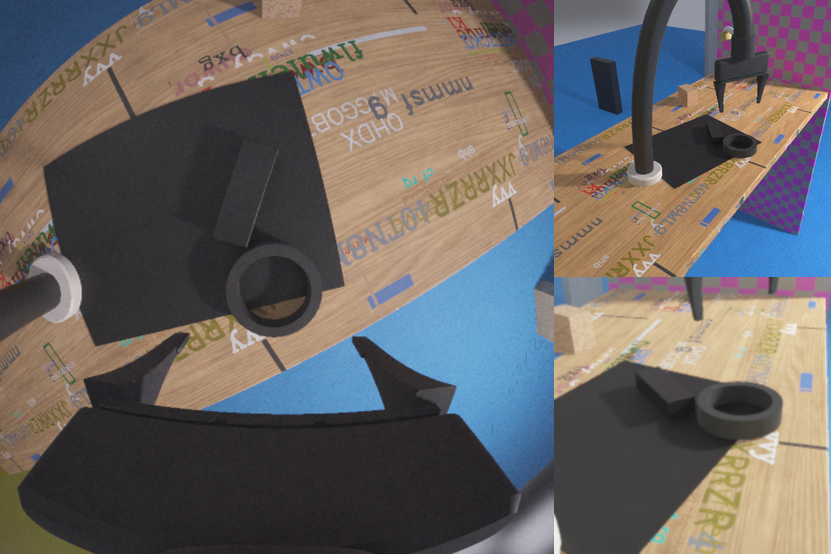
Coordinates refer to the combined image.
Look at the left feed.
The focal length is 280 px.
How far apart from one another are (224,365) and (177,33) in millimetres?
419

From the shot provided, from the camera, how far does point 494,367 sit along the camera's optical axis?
136.4 cm

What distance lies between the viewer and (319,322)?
32.1cm

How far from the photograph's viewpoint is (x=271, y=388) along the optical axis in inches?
50.96

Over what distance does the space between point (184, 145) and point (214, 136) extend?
0.034m

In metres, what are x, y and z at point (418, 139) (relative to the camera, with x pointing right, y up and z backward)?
(0.166, 0.167, -0.276)

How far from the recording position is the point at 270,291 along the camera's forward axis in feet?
1.011

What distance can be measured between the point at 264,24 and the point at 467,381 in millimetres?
1890

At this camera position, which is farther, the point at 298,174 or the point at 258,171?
the point at 298,174

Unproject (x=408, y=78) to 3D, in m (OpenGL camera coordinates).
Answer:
(0.158, 0.246, -0.258)

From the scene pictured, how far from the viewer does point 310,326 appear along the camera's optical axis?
0.321 meters

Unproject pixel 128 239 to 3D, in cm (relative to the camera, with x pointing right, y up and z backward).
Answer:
(-16.9, 4.4, -28.7)

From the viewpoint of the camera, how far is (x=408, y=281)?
0.315m

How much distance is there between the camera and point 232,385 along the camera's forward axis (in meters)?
0.335

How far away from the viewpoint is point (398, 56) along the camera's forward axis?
0.820ft

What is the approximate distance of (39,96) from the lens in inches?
9.19

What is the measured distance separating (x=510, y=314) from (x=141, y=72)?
1948 millimetres

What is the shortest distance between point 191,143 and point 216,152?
1.19 inches

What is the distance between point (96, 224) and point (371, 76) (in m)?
0.365

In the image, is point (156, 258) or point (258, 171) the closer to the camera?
point (258, 171)
